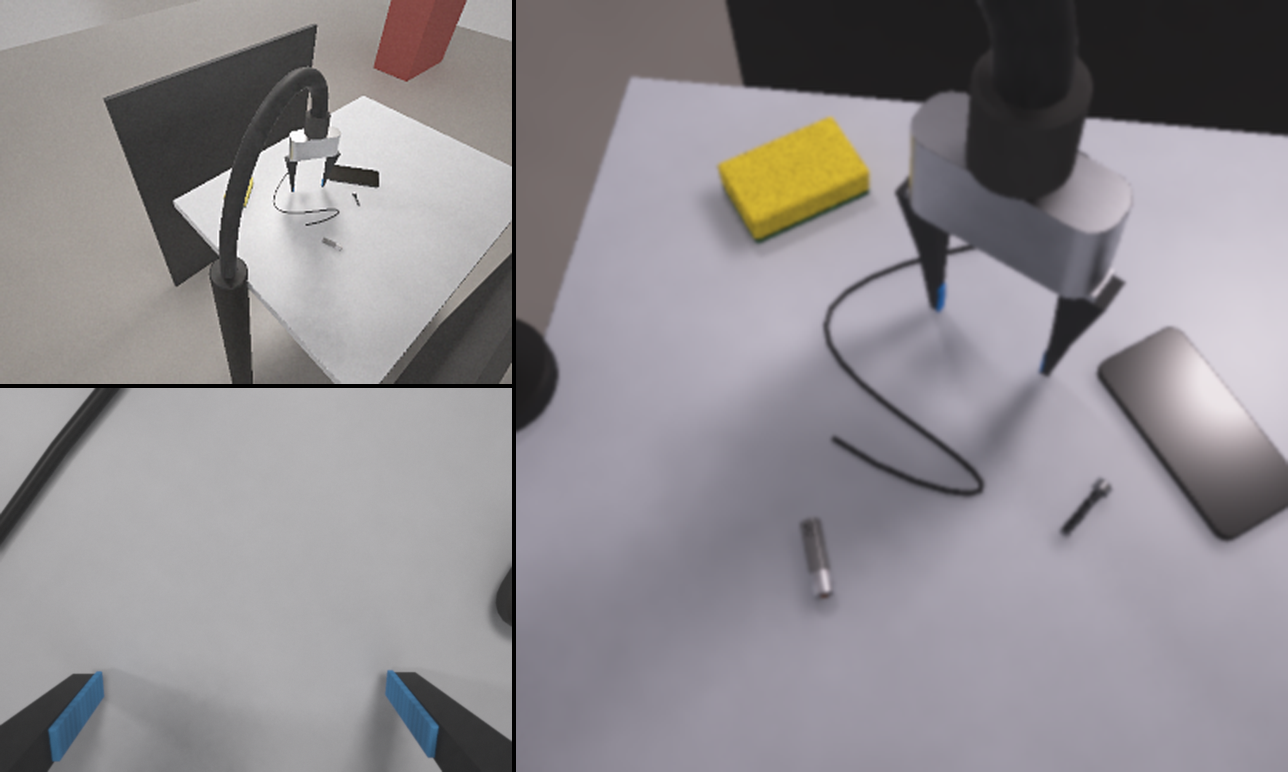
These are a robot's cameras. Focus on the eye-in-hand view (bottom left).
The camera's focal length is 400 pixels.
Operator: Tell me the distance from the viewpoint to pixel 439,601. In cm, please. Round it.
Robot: It's about 12cm away.
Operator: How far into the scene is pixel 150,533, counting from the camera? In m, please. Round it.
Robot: Close to 0.11m.
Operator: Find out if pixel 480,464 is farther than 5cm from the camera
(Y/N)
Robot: Y.
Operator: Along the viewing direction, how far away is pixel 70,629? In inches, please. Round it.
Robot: Close to 5in.
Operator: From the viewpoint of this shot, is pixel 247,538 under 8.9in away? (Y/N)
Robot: Y.
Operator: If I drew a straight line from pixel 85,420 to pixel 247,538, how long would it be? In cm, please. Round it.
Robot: I get 5cm.
